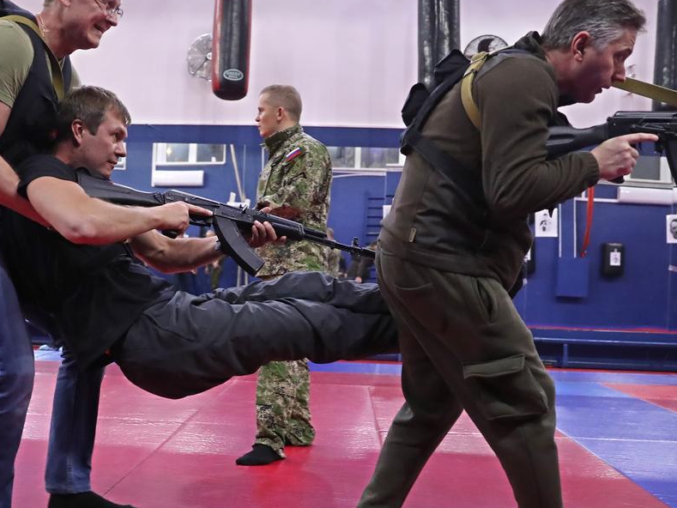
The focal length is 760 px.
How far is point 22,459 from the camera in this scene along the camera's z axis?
12.2ft

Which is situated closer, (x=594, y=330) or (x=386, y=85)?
(x=386, y=85)

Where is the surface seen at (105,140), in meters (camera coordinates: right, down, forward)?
(-0.72, -0.36, 2.43)

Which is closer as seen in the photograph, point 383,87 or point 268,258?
point 268,258

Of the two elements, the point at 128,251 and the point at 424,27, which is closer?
the point at 128,251

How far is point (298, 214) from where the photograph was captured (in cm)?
390

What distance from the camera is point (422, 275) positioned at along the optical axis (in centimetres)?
208

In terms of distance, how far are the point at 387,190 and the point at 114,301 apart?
7.67 metres

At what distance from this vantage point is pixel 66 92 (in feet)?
8.67

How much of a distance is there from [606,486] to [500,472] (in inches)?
19.8

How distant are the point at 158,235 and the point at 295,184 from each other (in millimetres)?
1212

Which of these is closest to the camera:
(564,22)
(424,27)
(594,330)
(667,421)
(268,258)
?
(564,22)

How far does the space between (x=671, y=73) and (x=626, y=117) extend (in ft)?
14.5

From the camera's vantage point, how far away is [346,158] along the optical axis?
10.0 metres

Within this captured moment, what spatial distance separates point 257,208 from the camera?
321 cm

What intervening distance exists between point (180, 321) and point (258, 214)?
605 mm

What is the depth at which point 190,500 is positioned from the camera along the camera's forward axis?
9.84 ft

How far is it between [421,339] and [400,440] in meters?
0.35

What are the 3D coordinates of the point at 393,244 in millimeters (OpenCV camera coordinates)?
(158, -28, 2178)

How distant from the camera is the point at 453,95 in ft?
6.98

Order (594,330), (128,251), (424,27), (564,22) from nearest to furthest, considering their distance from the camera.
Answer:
1. (564,22)
2. (128,251)
3. (424,27)
4. (594,330)

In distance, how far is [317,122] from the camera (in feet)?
24.4

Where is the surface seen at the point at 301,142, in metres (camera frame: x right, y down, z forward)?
(-0.19, -0.59, 4.03)
